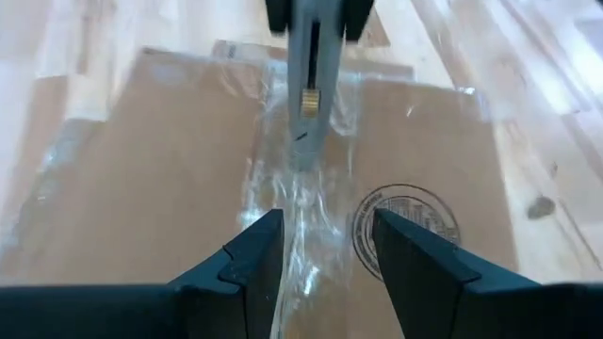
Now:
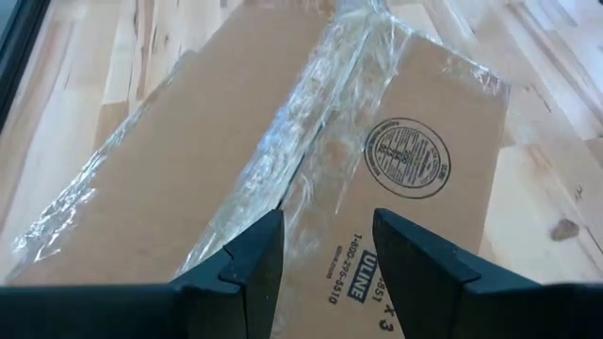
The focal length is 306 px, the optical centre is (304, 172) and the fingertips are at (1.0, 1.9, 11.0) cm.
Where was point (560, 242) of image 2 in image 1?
[536, 220]
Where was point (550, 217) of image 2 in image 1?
[527, 196]
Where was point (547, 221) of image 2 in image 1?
[524, 199]
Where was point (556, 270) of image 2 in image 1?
[532, 250]
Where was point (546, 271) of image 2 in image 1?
[522, 251]
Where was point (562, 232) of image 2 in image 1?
[538, 210]
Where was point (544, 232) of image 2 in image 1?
[520, 210]
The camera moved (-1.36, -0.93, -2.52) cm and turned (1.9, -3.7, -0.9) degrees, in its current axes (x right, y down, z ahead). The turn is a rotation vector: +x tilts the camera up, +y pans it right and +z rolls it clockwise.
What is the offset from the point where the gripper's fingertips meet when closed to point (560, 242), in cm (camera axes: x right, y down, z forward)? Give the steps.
Same point in image 1: (536, 220)
Lens distortion: small
With the camera's turn undone = (536, 220) rotated by (-1.9, 3.7, 0.9) degrees = (569, 237)
Parallax in x = 569 - 560 = 9 px, too small to triangulate
Estimated depth ≈ 25.8 cm
Right of the camera ≈ 21.9 cm
Down from the camera ≈ 6.0 cm
Offset = (right, down, depth) - fingertips = (21.9, 6.0, 25.8) - (1.0, 1.9, 11.0) = (20.9, 4.1, 14.8) cm
Between the fingers? no
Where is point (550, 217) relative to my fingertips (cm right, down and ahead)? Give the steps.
Same point in image 1: (527, 196)
Lens distortion: small
With the camera's turn undone = (527, 196) rotated by (-1.9, 3.7, 0.9) degrees = (559, 212)
Parallax in x = 559 - 550 = 9 px, too small to triangulate
Estimated depth ≈ 26.8 cm
Right of the camera ≈ 21.9 cm
Down from the camera ≈ 4.1 cm
Offset = (right, down, depth) - fingertips = (21.9, 4.1, 26.8) - (1.0, 1.9, 11.0) = (20.9, 2.2, 15.8) cm
Between the fingers? no
